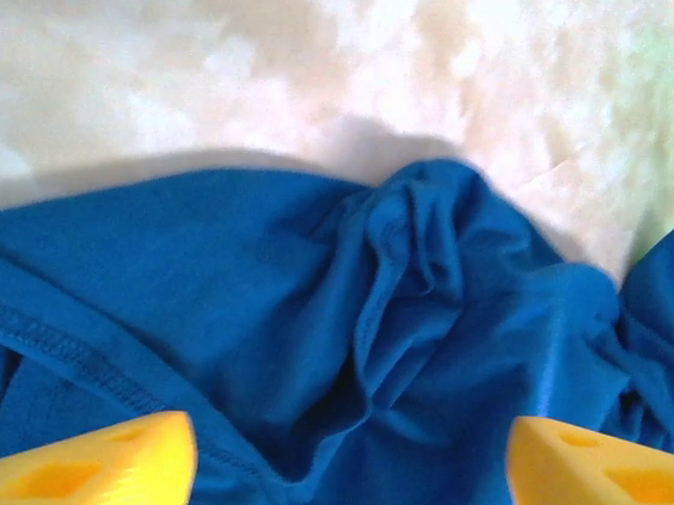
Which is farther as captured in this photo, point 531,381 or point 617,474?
point 531,381

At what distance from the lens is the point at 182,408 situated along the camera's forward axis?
0.157 m

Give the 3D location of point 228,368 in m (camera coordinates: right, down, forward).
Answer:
(-0.040, 0.043, 0.174)

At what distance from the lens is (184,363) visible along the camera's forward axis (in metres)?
0.164

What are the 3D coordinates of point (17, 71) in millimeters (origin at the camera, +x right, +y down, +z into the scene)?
(-97, -55, 145)

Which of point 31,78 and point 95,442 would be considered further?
point 31,78

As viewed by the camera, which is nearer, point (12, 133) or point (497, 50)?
point (12, 133)

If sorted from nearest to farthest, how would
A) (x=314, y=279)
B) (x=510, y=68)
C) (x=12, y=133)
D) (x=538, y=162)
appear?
(x=12, y=133), (x=314, y=279), (x=510, y=68), (x=538, y=162)

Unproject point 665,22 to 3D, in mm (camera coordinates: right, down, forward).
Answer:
(265, -187, 377)

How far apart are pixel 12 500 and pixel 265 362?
120mm

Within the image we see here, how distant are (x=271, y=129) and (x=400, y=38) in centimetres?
8.4

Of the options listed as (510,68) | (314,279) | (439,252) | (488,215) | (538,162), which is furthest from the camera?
(538,162)

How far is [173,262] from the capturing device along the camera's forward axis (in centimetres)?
16.4

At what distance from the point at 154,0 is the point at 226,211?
76 millimetres

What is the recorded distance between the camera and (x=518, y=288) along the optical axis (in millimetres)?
229

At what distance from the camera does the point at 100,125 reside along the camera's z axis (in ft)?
0.520

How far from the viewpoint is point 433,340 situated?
225 mm

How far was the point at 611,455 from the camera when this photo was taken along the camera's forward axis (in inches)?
2.82

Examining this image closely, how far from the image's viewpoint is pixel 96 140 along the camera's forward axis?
0.158 meters

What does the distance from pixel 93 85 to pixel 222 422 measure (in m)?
0.120

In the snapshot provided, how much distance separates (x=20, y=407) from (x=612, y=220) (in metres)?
0.394

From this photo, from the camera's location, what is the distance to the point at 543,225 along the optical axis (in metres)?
0.313

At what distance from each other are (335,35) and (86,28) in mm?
98
